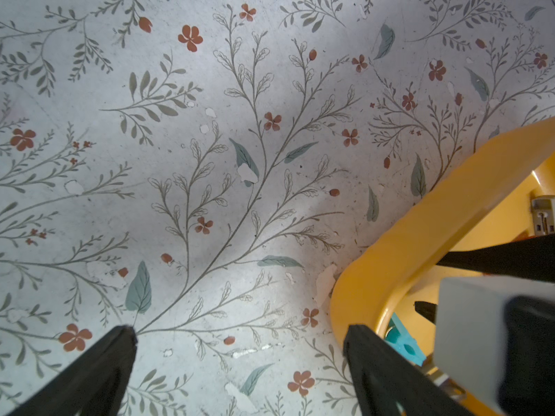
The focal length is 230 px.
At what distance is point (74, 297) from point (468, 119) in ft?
1.08

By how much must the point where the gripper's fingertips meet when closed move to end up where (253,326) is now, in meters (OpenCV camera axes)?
(-0.008, 0.033, 0.079)

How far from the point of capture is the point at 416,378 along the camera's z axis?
2.73 inches

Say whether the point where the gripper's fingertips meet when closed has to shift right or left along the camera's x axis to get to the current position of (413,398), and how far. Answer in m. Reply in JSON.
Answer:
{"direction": "right", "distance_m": 0.046}

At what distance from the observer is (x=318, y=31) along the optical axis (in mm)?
183

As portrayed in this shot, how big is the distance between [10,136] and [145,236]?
0.10 m

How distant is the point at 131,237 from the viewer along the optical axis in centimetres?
15.4

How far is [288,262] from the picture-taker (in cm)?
18.0

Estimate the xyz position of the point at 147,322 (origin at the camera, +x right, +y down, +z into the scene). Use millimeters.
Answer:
(-93, 76, 156)

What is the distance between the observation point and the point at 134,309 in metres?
0.15

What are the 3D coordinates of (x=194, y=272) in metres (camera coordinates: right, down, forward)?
(-0.061, 0.044, 0.164)

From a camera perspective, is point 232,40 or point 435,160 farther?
point 435,160

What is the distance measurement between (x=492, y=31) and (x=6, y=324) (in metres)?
0.42

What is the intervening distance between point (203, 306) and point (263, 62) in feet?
0.58

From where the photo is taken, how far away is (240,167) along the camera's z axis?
17.2 centimetres

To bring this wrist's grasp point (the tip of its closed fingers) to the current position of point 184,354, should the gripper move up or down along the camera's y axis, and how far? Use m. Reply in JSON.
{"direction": "down", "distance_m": 0.049}

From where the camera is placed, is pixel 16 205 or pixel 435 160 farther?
pixel 435 160

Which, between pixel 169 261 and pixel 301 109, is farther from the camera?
pixel 301 109

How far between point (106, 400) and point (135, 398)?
110 millimetres

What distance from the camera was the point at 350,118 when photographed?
18.9 centimetres

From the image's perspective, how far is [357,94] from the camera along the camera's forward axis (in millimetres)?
190

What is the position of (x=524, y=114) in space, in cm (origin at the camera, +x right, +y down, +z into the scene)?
(21.0, -7.6, 22.6)

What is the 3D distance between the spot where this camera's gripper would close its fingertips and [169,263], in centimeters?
9.4

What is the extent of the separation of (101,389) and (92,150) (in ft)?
0.46

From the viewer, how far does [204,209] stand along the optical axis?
16.6cm
